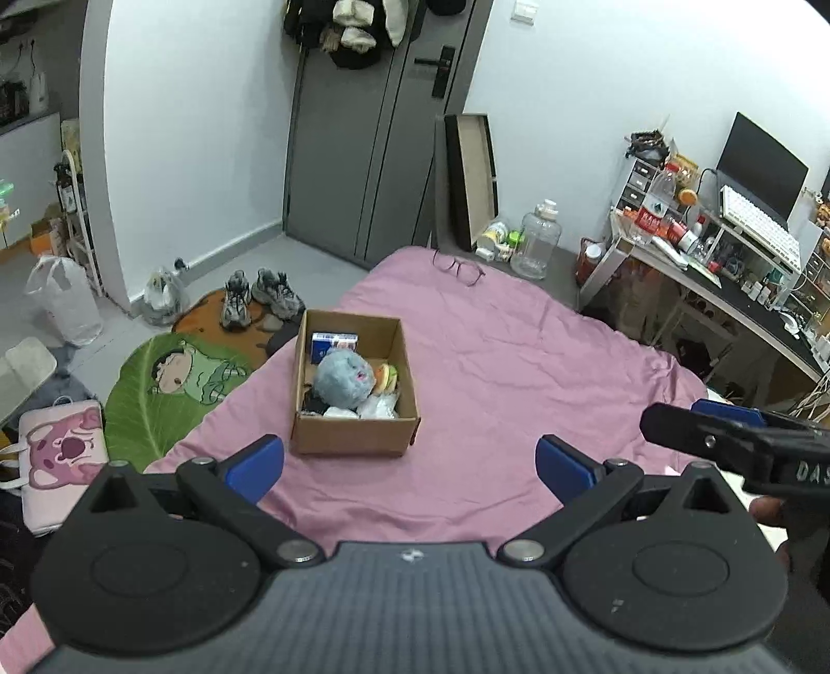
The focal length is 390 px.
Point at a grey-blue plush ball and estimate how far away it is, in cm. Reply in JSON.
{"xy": [344, 377], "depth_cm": 51.3}
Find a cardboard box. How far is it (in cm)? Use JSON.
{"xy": [382, 342], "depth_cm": 63.2}
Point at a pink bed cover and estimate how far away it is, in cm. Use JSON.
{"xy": [508, 368], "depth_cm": 70.4}
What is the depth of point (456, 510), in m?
0.472
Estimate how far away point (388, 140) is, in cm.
137.7
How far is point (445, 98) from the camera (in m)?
1.188
